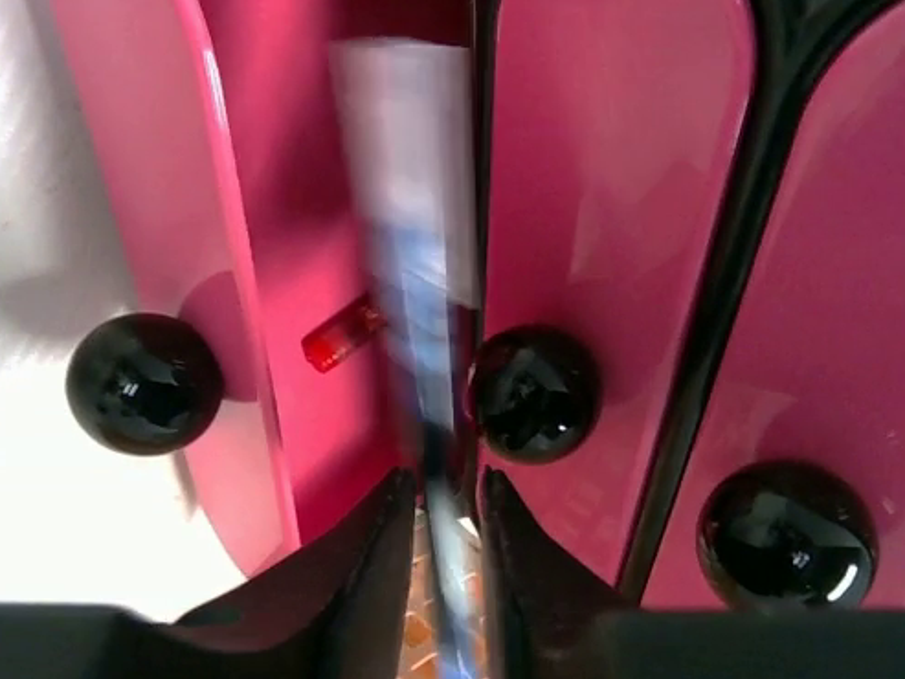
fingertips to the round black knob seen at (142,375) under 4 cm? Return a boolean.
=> false
